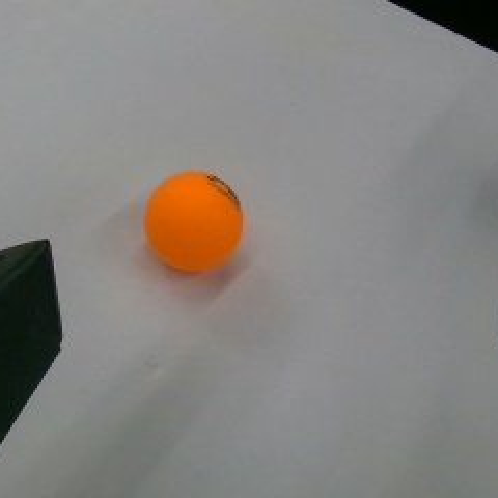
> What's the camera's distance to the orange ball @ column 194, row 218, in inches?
Estimated at 6.7 inches.
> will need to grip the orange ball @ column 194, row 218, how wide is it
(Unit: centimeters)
I'd put it at 3.8 centimeters.
